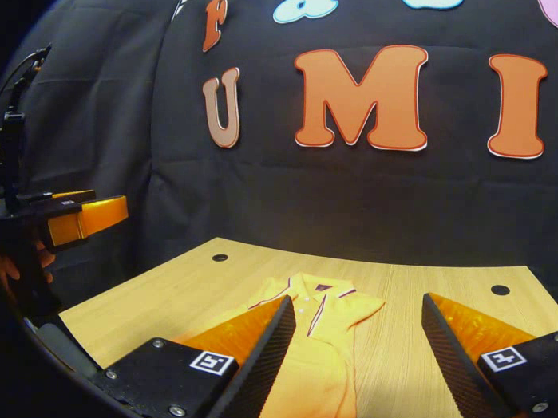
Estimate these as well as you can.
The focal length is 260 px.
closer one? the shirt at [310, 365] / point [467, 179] the shirt at [310, 365]
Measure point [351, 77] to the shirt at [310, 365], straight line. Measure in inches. 26.9 inches
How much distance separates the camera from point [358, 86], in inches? 20.9 inches
